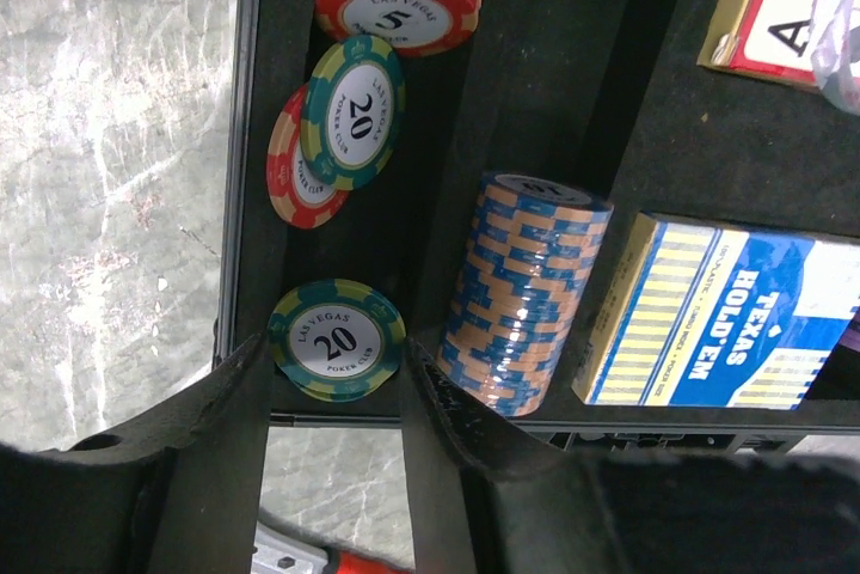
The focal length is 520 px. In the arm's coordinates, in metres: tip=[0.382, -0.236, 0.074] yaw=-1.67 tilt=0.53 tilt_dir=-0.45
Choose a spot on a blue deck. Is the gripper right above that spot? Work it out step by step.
Blue deck: at (716, 313)
Where the gripper would land: (339, 350)
Error right in the image ≈ 0.122 m
Error up in the image ≈ 0.004 m
Image right, in the arm's axes = (cos(yaw), sin(yaw)) = (cos(-1.67), sin(-1.67)) = (-0.099, -0.995)
Image up, in the arm's axes = (-sin(yaw), cos(yaw)) = (0.995, -0.099)
Move = error right · image right + error up · image up = 0.122 · (-0.099, -0.995) + 0.004 · (0.995, -0.099) = (-0.008, -0.122) m
Target = tip + move = (0.382, -0.236) + (-0.008, -0.122) = (0.374, -0.358) m
Distance to move = √((-0.008)² + (-0.122)²) = 0.122 m
Lined up (within 0.02 m)? 0.122 ≥ 0.02, so no
